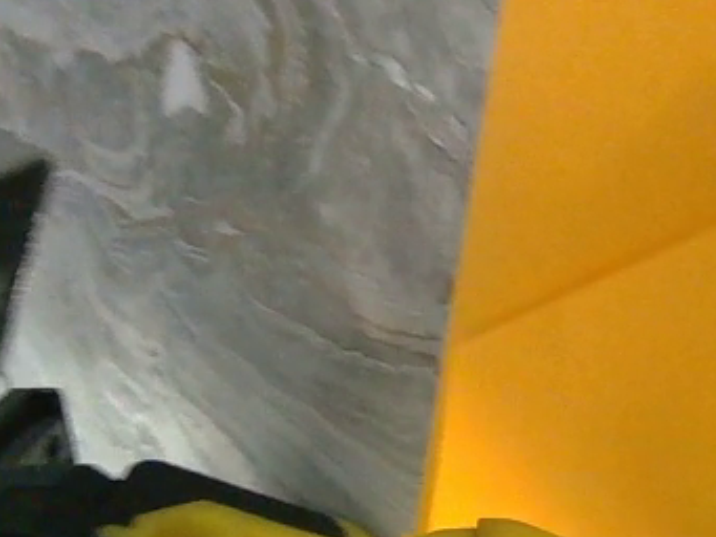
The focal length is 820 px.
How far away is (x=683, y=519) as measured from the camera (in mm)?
94

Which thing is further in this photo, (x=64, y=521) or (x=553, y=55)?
(x=64, y=521)

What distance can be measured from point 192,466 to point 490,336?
4.62 inches

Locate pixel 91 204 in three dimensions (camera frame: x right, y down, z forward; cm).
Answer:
(-7.6, -1.9, 24.9)

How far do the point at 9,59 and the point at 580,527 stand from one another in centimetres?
26.3

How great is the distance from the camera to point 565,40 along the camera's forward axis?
4.17 inches

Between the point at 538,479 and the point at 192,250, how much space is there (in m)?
0.114

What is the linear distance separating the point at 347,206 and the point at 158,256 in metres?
0.082

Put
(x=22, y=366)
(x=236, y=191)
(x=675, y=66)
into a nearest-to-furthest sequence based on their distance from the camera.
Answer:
(x=675, y=66) < (x=236, y=191) < (x=22, y=366)

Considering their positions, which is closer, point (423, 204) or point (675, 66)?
point (675, 66)

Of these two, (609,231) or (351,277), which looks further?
(351,277)

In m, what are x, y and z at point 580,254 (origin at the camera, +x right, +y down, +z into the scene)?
(0.030, -0.002, 0.107)

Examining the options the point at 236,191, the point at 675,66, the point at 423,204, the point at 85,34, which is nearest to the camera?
the point at 675,66

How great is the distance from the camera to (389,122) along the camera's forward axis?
0.138 m

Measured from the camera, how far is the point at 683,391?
9.3 cm

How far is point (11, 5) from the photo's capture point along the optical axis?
289 millimetres

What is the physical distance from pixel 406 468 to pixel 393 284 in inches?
1.28

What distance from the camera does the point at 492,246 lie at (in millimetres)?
121

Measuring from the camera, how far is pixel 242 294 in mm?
184

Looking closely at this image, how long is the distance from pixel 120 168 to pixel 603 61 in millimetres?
159

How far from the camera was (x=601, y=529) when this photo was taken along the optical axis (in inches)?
4.13

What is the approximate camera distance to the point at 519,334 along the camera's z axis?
116 mm

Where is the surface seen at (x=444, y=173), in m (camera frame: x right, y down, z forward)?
(0.014, -0.015, 0.129)
